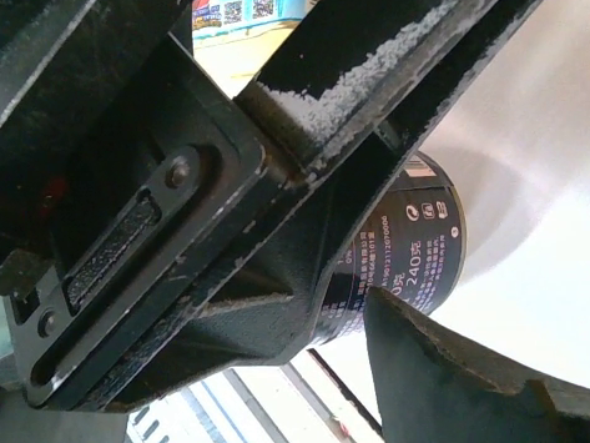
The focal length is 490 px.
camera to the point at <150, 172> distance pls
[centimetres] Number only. 6.9
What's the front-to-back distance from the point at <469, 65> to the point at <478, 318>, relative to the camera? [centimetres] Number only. 13.7
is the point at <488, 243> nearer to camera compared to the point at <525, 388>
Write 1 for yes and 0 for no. 0
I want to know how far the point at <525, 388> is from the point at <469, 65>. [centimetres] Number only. 4.9
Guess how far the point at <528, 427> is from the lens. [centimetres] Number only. 6.3
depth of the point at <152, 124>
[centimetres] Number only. 7.2
